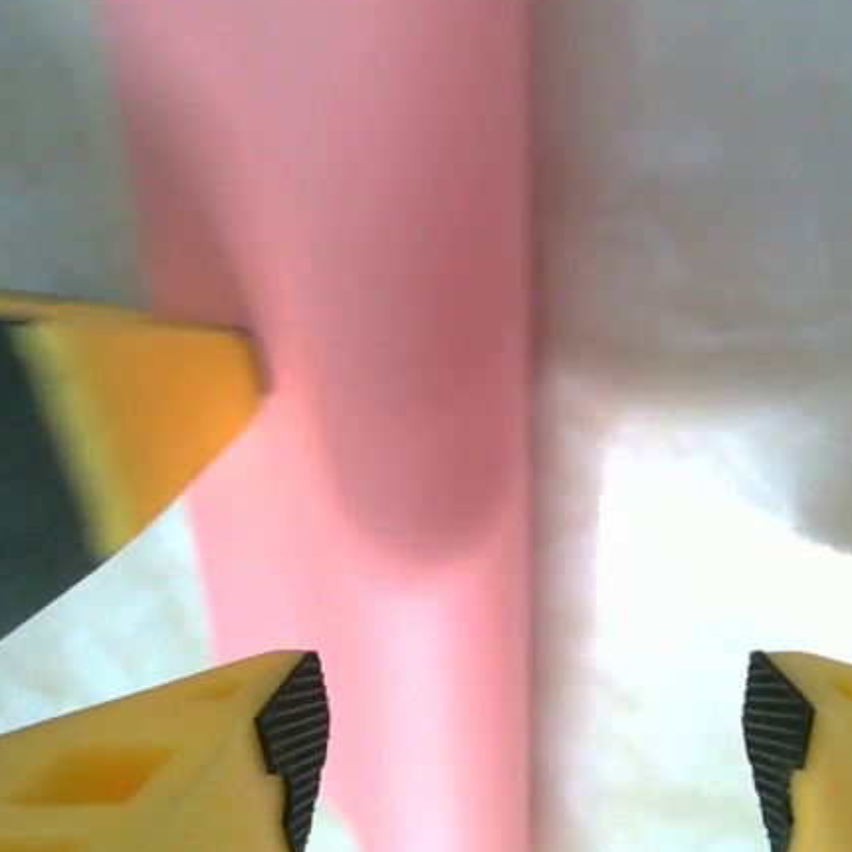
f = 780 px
- wrist camera vertical offset from the tool axis to the pink sheet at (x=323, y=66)
I need it in centimeters. Reply in plain English.
- Nudge it 6.6 centimetres up.
- Should the jaws be shifted right to match up with the pink sheet?
- no
- In the approach direction, what's the distance between the fingertips and the pink sheet in centimeters? Reply in plain English.
- That'd be 5.7 centimetres.
